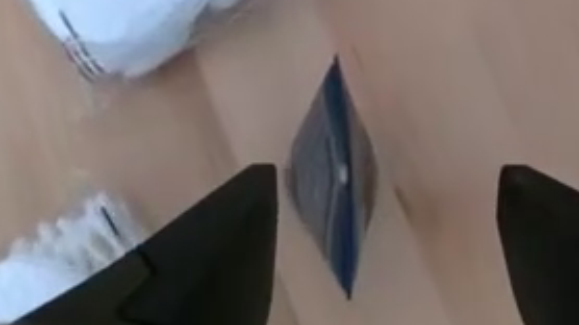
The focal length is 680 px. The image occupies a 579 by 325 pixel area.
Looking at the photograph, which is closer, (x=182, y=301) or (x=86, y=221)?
(x=182, y=301)

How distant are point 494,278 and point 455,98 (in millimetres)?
61

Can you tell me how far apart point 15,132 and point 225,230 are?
0.175 m

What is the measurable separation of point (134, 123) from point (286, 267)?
71 mm

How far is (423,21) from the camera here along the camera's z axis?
230 mm

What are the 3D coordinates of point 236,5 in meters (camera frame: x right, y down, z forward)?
(-0.017, -0.052, 0.220)

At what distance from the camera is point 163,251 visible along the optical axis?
0.255 ft

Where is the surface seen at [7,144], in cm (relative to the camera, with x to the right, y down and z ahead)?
(-9.5, -0.7, 23.5)

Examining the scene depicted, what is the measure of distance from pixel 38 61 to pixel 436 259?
15.1cm

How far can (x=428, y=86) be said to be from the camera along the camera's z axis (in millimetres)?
229

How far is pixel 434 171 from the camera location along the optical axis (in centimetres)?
22.9

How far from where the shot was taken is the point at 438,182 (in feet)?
0.749

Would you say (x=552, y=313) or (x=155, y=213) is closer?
(x=552, y=313)

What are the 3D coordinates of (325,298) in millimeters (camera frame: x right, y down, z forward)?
(12, 44, 229)

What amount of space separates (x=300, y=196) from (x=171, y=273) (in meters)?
0.141

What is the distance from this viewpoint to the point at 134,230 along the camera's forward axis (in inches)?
8.85

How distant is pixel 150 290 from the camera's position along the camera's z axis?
2.73 inches

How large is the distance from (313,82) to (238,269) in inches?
6.07

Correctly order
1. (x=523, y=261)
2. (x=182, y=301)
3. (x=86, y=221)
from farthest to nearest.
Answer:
(x=86, y=221) → (x=523, y=261) → (x=182, y=301)

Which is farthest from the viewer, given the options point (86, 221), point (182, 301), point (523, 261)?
point (86, 221)

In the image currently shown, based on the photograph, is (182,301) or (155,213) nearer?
(182,301)

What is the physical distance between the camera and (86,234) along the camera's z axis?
217 millimetres

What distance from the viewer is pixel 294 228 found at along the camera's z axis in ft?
0.754
